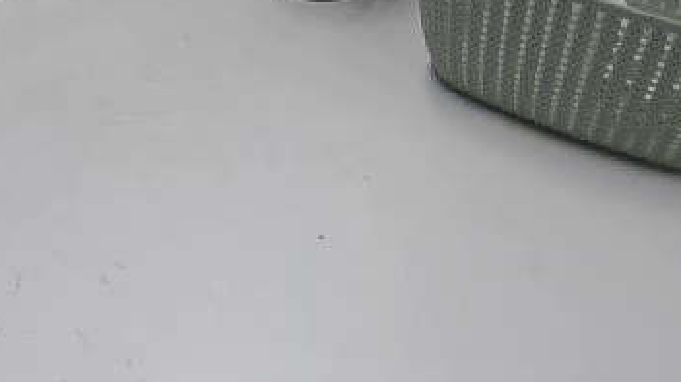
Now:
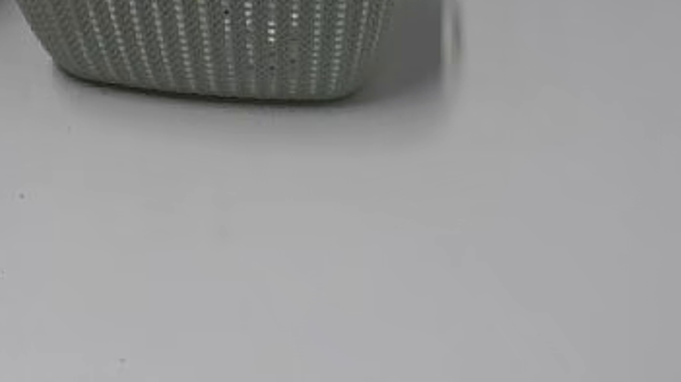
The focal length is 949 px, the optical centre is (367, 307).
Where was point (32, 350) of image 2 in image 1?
[334, 318]
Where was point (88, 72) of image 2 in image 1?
[459, 82]
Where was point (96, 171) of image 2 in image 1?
[437, 174]
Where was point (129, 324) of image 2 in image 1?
[425, 324]
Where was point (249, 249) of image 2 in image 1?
[558, 290]
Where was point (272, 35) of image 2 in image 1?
[650, 93]
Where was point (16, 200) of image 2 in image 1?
[360, 180]
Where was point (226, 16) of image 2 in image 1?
[611, 62]
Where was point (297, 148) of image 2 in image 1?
[635, 207]
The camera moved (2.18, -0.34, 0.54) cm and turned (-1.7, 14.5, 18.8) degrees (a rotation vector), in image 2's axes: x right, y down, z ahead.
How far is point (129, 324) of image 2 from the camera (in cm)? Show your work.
Same point in image 1: (425, 324)
Lens distortion: small
Without the rotation = (425, 324) rotated by (1.7, -14.5, -18.8) degrees = (185, 316)
Disparity in x = 185 - 129 = 56 px
Pixels from centre = 185 - 367 = -182 px
Depth = (focal length × move right - pixels from centre × move ahead) / disparity = (949 × 2.18 - (-182) × 0.54) / 56 = (2068.82 - (-98.28)) / 56 = 2167.1 / 56 = 38.7 cm
